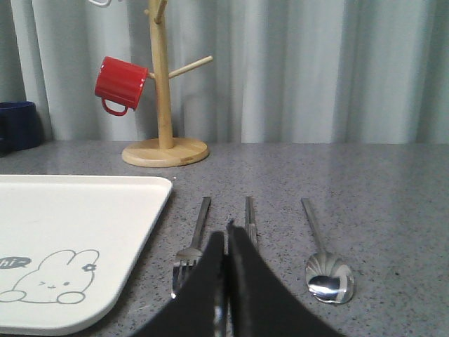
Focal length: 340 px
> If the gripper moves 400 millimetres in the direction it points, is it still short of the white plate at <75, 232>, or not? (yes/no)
no
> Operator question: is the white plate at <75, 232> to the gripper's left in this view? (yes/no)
yes
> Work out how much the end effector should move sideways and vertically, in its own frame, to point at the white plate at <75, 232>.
left: 155 millimetres, down: 123 millimetres
